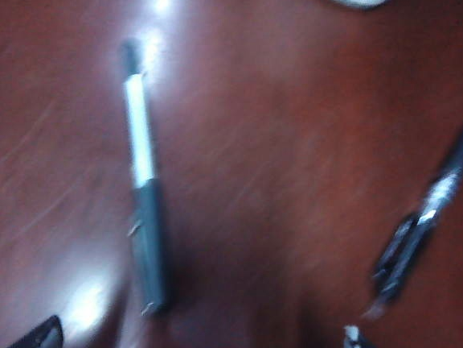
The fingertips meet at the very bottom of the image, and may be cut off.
Projected onto the approach axis, the distance from the fingertips to the labelled marker located at (143, 188) comes to 0.087m.
The lateral shift required before the jaws line up with the labelled marker located at (143, 188) is 0.036m left.
